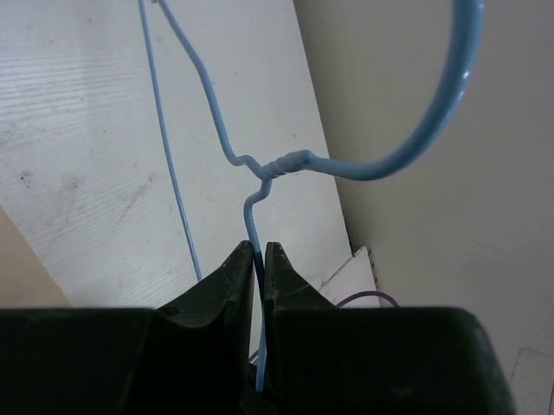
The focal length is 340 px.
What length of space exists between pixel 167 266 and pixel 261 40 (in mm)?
288

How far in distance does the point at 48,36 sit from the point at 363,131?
0.403 metres

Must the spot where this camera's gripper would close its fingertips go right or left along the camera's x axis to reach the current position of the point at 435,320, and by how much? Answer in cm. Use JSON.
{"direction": "right", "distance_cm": 2.1}

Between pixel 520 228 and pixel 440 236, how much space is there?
0.343 feet

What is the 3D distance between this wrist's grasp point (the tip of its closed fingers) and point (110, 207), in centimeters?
19.0

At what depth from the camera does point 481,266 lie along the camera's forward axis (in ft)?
1.598

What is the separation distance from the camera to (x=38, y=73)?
0.801 ft

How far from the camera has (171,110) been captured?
32.1cm

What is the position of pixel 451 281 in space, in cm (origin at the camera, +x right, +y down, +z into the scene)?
(27.1, 10.9, 52.9)

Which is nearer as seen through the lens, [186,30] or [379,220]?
[186,30]

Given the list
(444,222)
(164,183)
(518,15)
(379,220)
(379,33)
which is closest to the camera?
(164,183)

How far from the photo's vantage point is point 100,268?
27.6 cm

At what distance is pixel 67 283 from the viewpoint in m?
0.259

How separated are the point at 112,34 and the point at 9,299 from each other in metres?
0.221

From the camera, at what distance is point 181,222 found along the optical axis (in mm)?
330

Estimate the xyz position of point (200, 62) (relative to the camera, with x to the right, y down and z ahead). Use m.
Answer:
(-0.080, -0.152, 0.342)

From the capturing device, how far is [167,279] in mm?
320

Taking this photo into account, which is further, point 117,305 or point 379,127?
point 379,127

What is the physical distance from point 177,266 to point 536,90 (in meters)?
0.428

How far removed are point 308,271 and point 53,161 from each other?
330 millimetres

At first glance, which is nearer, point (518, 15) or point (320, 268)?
point (518, 15)

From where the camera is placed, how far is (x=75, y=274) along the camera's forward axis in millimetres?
263

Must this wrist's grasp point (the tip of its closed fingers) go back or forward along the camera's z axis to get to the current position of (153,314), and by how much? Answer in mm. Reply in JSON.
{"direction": "back", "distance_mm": 116}

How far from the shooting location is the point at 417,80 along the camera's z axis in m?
0.441

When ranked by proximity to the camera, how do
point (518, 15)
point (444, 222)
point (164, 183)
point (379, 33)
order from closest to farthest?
point (164, 183) → point (518, 15) → point (379, 33) → point (444, 222)

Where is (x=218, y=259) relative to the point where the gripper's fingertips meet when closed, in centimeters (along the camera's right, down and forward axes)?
(-5.9, 3.5, 21.3)

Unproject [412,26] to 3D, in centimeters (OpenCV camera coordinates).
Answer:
(16.6, -23.3, 41.9)
